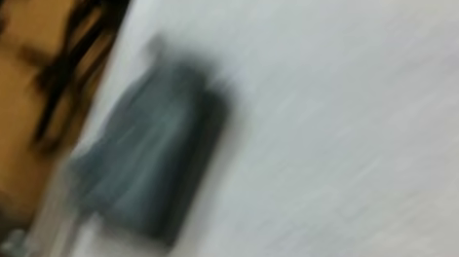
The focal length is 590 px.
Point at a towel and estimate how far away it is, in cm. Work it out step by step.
Pixel: (144, 170)
Edges: (115, 225), (187, 52)
Apparent span = √((187 - 115)² + (225 - 52)²) = 187 px
Actual span ≈ 18.9 cm
Distance from the camera = focal length · actual span / apparent span = 590 · 18.9 / 187 = 59.6 cm
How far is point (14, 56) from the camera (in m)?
2.496
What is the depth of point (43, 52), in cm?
253.3
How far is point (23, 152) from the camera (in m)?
2.580
